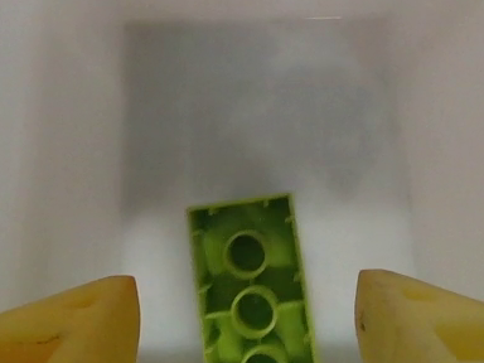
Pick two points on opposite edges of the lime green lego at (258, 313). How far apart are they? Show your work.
True size ≈ 3.0 cm
Edges: (200, 321), (305, 307)
Apparent size = √((305 - 200)² + (321 - 307)²) = 106 px
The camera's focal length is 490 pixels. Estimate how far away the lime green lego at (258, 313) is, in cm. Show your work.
Depth = focal length × true size / apparent size = 490 × 3.0 / 106 = 13.9 cm
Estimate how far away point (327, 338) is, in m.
0.157
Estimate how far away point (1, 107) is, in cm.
10.0
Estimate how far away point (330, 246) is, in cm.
16.4
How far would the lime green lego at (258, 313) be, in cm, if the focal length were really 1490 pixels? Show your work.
Depth = focal length × true size / apparent size = 1490 × 3.0 / 106 = 42.2 cm
